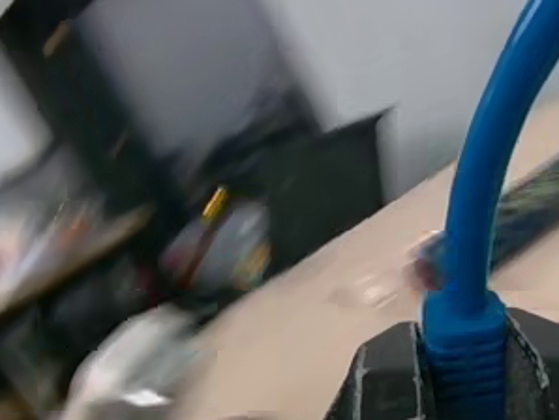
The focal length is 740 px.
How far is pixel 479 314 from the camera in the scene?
8.4 cm

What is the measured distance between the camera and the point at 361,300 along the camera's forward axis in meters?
0.55

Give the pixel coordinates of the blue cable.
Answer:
(548, 57)

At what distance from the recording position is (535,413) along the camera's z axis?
69mm

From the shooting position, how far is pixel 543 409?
0.07 metres

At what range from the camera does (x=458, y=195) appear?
8.0cm

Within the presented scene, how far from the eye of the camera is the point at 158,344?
0.27m

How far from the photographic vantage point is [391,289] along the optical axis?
54.4 centimetres

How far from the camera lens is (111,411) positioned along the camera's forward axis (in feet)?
0.86
